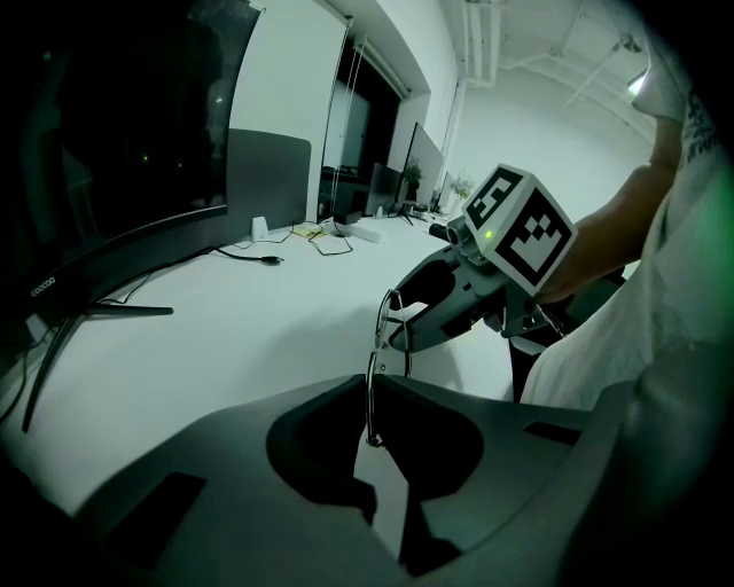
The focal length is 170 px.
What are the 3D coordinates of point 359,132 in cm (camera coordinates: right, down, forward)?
(-7.2, -129.2, 109.4)

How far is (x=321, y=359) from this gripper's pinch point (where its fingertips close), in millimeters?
100

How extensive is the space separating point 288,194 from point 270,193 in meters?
0.058

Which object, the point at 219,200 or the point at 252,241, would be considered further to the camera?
the point at 252,241

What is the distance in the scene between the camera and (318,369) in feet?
0.572

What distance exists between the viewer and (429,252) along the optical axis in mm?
562

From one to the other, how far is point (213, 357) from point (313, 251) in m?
0.303

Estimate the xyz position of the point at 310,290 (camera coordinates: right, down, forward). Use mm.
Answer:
(-97, -4, 279)

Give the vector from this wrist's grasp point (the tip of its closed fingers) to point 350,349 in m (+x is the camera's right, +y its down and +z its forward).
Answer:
(-0.030, 0.015, 0.095)

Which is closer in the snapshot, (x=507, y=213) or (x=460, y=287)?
(x=507, y=213)

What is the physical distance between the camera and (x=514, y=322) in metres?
0.130

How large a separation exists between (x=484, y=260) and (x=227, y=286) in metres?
0.351

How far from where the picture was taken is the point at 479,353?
0.758ft

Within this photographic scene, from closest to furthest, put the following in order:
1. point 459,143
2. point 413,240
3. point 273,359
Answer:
point 273,359 < point 413,240 < point 459,143

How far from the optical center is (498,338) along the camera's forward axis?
0.868 ft

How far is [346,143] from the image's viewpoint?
42.71 inches

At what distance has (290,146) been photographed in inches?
13.11

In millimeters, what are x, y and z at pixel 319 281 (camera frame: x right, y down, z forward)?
(-89, -21, 305)

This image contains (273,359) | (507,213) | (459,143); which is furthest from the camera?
(459,143)

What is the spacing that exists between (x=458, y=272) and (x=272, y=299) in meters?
0.251

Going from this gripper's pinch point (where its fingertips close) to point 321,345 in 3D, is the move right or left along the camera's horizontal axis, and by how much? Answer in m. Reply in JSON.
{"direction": "left", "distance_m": 0.065}

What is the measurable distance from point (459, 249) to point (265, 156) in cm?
44.2

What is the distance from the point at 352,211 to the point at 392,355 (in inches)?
18.58

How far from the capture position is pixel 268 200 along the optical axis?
370 millimetres

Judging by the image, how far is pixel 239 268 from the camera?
28.6cm

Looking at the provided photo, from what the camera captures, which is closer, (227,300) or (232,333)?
(232,333)

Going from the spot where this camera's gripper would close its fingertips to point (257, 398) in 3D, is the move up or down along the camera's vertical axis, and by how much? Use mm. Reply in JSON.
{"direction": "down", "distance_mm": 48}
